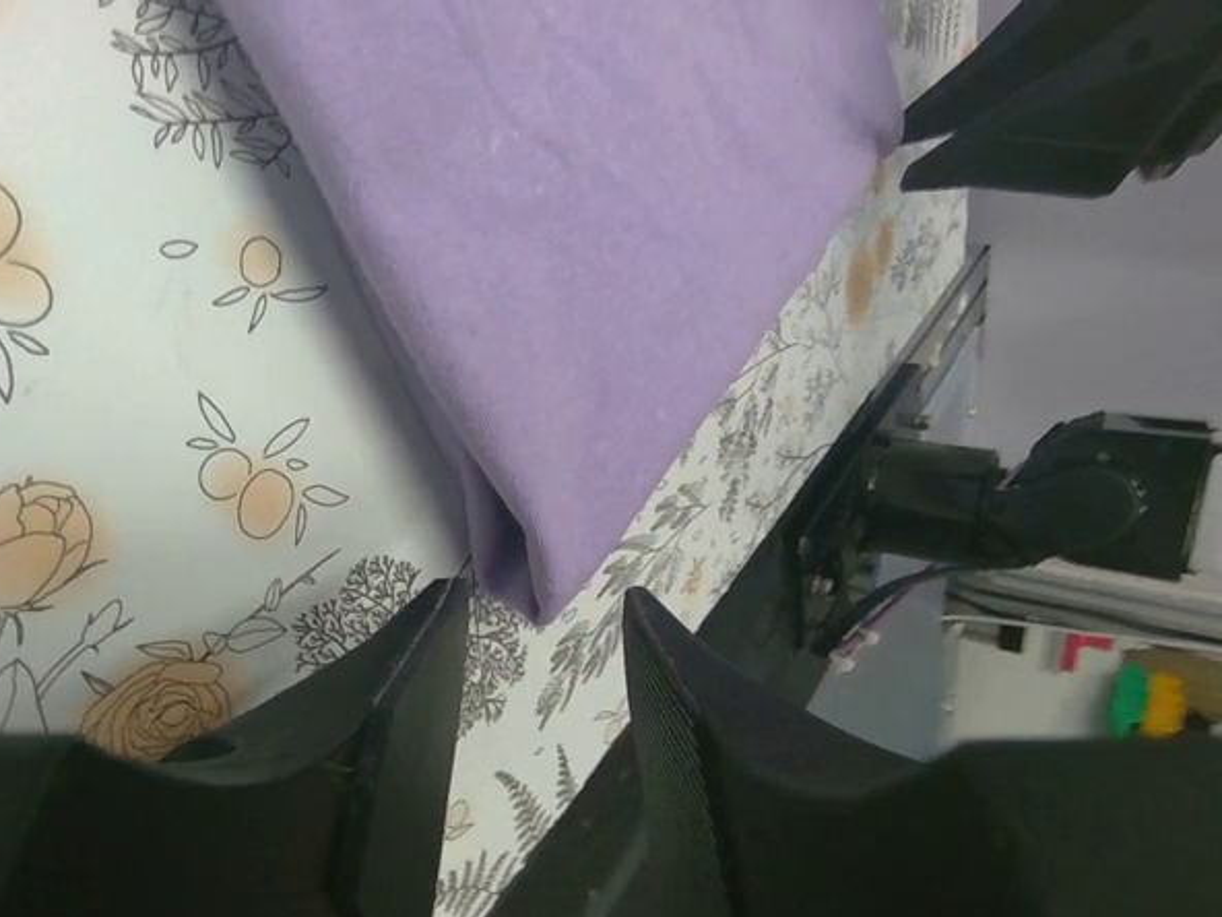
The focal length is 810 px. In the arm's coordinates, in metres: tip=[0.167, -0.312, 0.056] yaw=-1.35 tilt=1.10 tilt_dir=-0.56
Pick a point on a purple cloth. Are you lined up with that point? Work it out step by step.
Purple cloth: pixel (587, 195)
Spot straight below the gripper: (389, 567)
Offset right in the picture: about 0.047 m
Offset up in the picture: about 0.080 m
Picture right, in the arm's axes = (cos(yaw), sin(yaw)) = (cos(-1.35), sin(-1.35)) = (0.219, -0.976)
Picture up, in the arm's axes = (-sin(yaw), cos(yaw)) = (0.976, 0.219)
Move = offset right * picture right + offset up * picture up = 0.047 * (0.219, -0.976) + 0.080 * (0.976, 0.219) = (0.088, -0.028) m
Target = tip + move = (0.167, -0.312) + (0.088, -0.028) = (0.255, -0.340) m
Distance to move = sqrt(0.088^2 + (-0.028)^2) = 0.092 m
Lined up (within 0.02 m)? 0.092 >= 0.02, so no
